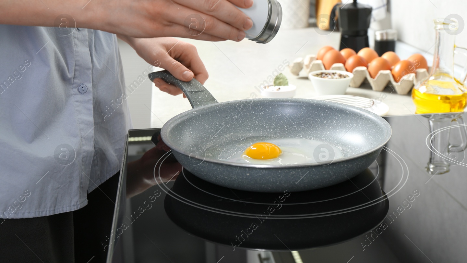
Depth of the white bowl of peppercorn from the viewer? Give it in millimetres. Digits only. 1097
Depth of the speckled grey pan at 271,125 from the viewer? Give it in millimetres. Digits only. 823
Depth of the egg carton from the viewer? Give it in millimetres. Digits only. 1163
Depth of the metal shaker lid at 270,22 from the viewer? Give it in millimetres. Digits only. 742
